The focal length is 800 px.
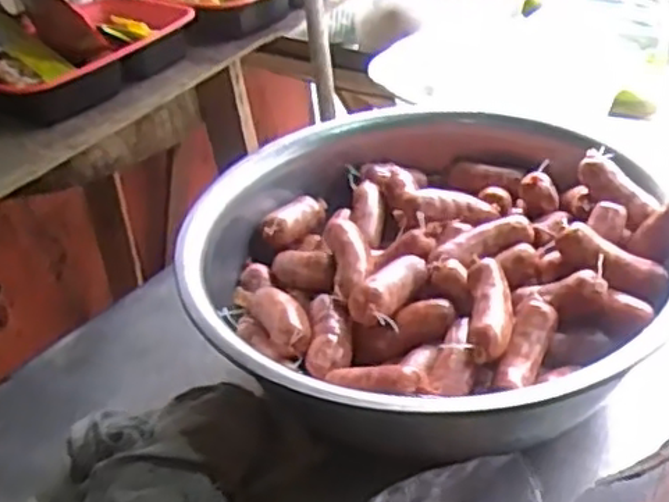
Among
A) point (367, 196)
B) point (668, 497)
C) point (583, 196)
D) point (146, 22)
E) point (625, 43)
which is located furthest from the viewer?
point (625, 43)

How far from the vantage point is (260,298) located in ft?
1.94

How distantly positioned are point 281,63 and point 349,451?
751 mm

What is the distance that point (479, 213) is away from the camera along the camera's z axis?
0.63 meters

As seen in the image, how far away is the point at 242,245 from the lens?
0.67 m

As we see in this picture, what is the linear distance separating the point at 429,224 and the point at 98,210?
0.80m

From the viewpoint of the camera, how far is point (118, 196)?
4.233 feet

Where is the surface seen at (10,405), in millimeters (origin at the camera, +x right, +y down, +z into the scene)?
(-250, 121, 656)

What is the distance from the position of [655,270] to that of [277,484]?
0.30 m

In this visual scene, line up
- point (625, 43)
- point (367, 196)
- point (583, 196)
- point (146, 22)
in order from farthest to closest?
point (625, 43) → point (146, 22) → point (367, 196) → point (583, 196)

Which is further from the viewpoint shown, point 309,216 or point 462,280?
point 309,216

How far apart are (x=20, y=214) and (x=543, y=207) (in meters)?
0.84

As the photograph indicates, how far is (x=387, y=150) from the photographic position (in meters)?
0.76

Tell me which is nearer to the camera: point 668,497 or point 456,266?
point 668,497

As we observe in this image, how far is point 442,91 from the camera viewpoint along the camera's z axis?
0.94 meters

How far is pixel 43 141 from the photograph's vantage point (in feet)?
2.37

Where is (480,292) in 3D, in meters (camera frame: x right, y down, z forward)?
(0.097, 0.028, 0.524)

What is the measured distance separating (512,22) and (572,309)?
0.69 metres

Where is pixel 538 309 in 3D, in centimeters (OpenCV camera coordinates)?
(13.2, 3.8, 50.8)

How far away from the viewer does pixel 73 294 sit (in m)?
1.41

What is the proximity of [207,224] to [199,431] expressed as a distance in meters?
0.16

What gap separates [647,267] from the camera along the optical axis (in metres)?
0.54

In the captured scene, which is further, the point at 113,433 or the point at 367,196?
the point at 367,196
